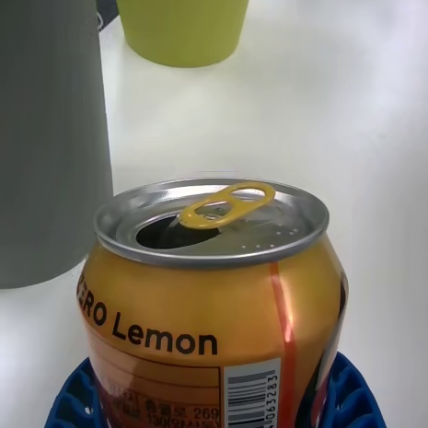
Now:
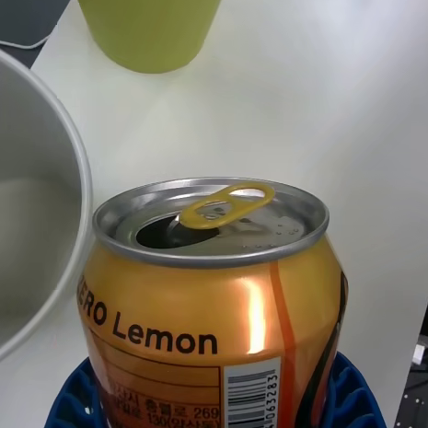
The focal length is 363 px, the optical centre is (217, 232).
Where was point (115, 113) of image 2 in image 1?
[144, 98]
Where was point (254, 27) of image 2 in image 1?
[284, 40]
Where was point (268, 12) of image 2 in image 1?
[296, 31]
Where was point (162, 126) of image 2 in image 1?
[194, 108]
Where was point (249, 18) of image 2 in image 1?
[279, 35]
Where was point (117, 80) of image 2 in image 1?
[148, 75]
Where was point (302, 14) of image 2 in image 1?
[330, 32]
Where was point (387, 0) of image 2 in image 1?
[411, 24]
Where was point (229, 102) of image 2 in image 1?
[265, 91]
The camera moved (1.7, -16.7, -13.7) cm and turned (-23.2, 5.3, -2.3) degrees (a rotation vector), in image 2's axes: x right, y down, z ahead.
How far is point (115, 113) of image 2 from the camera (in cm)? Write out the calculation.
Match in image 1: (144, 98)
Lens distortion: small
With the camera's turn undone = (144, 98) rotated by (23.2, -5.3, 2.3) degrees = (91, -125)
Shift in y = -125 - 113 = -238 px
Pixels from centre = -125 - 232 = -357 px
Depth = (focal length * move down - pixels from centre * move ahead) / shift = (363 * (-16.7) - (-357) * (-13.7)) / (-238) = (-6062.1 - 4890.9) / (-238) = -10953 / (-238) = 46.0 cm
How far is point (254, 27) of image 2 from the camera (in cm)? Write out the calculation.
Match in image 1: (284, 40)
Lens distortion: small
With the camera's turn undone = (284, 40) rotated by (23.2, -5.3, 2.3) degrees = (283, -207)
Shift in y = -207 - 27 = -234 px
Pixels from centre = -207 - 232 = -439 px
Depth = (focal length * move down - pixels from centre * move ahead) / shift = (363 * (-16.7) - (-439) * (-13.7)) / (-234) = (-6062.1 - 6014.3) / (-234) = -12076.4 / (-234) = 51.6 cm
